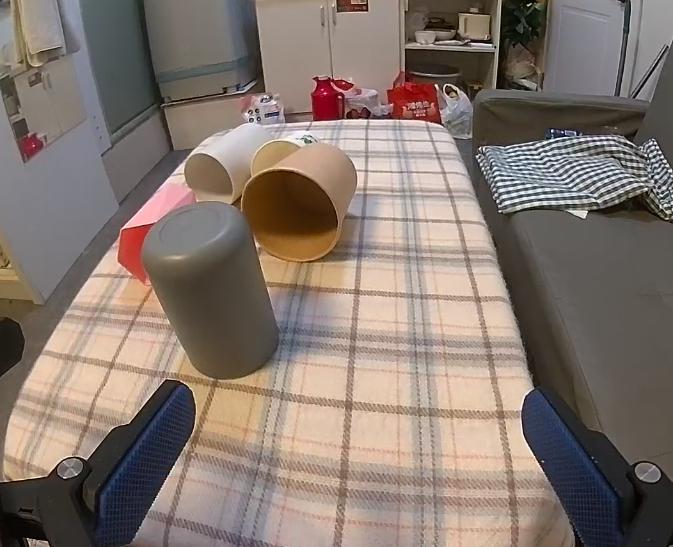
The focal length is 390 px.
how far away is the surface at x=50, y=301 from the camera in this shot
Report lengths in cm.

111.1cm.

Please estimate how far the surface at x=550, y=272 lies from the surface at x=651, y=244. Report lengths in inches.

Looks like 11.3in.

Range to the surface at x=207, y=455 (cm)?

About 21.0cm.

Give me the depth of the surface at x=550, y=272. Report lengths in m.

The camera is 0.604m from the surface at x=550, y=272.

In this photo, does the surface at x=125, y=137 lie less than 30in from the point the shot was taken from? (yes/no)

no

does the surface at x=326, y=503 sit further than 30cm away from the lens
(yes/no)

no

